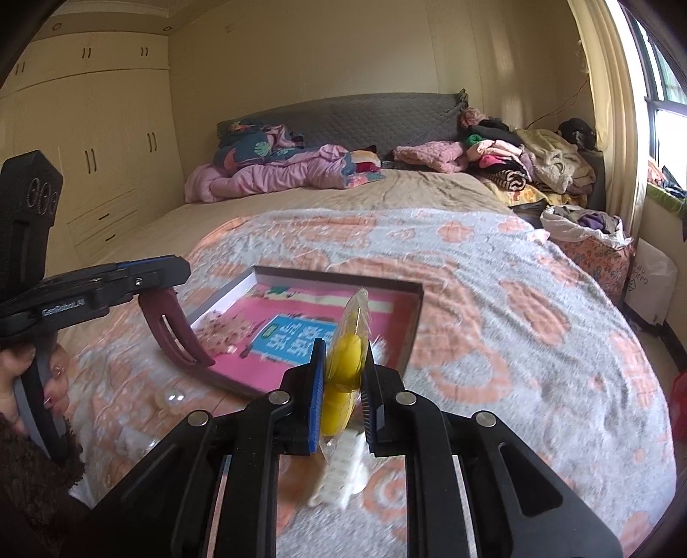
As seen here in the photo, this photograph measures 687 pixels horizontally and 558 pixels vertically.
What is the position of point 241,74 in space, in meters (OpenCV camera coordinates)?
(-0.955, -1.975, 1.802)

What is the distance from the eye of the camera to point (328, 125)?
1.809 meters

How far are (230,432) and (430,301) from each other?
352mm

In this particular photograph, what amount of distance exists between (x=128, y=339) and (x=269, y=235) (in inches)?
17.78

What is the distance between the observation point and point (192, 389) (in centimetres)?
26.5

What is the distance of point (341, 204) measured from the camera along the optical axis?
940mm

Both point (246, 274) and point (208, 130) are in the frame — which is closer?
point (246, 274)

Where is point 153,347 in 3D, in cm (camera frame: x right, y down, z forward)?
(-29.7, 10.5, 33.0)

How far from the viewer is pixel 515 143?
48.01 inches

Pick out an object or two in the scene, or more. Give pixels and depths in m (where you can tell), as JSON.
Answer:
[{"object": "pink-lined tray", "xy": [411, 318]}, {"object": "blue card", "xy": [295, 334], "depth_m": 0.338}]

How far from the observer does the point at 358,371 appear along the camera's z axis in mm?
98

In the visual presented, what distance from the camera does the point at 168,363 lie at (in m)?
0.303

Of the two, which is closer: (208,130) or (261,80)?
(261,80)

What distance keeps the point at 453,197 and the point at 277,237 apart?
2.233 ft

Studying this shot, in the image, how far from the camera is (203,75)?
1.816 meters

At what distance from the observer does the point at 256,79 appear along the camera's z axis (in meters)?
1.818

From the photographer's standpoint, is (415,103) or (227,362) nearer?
(227,362)

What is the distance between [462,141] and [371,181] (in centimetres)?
87.5
